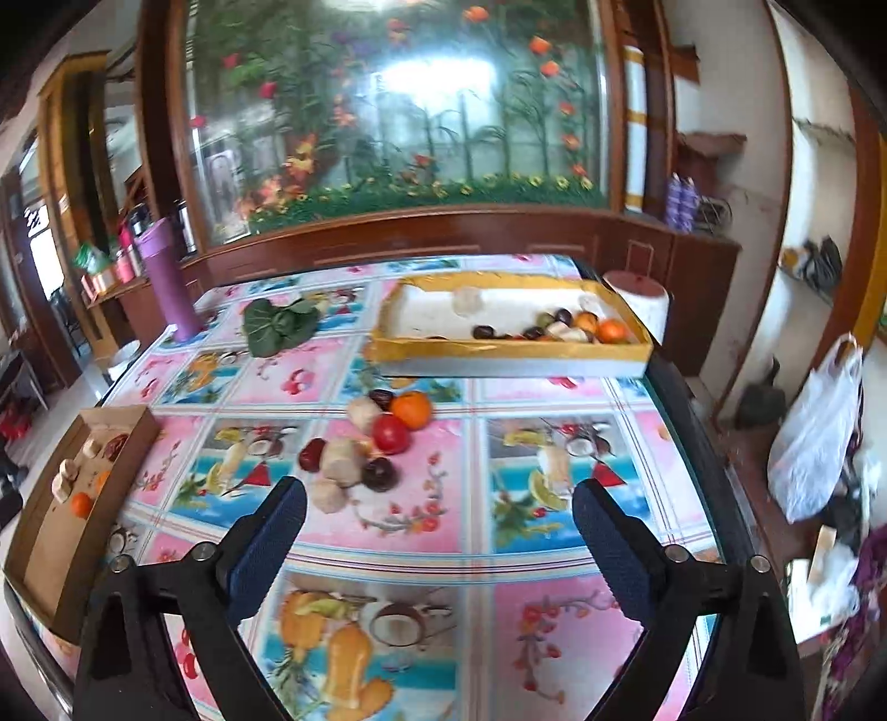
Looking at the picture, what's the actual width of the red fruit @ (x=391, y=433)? Best guess: 1.4 inches.
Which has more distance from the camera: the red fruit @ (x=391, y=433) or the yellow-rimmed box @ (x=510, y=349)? The farther one is the yellow-rimmed box.
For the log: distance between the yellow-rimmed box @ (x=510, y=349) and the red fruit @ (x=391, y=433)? That's roughly 5.2 inches.
